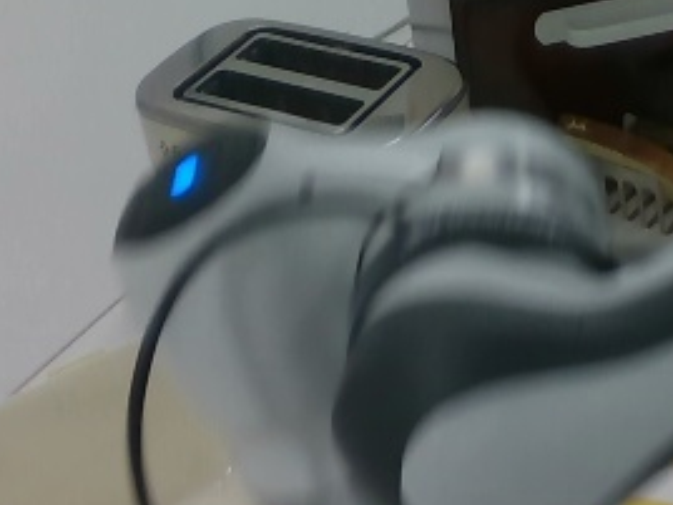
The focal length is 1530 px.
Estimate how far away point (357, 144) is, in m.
0.55
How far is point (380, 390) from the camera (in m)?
0.47
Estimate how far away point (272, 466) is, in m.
0.57
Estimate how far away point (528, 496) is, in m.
0.46
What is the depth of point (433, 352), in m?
0.46
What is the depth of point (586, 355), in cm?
45.8
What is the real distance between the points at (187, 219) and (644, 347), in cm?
16.7
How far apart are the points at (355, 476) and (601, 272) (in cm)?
10.4
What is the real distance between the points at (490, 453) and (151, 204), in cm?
16.2
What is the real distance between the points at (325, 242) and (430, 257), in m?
0.06
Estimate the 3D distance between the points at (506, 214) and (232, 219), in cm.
9.4
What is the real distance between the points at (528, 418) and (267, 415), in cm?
13.8
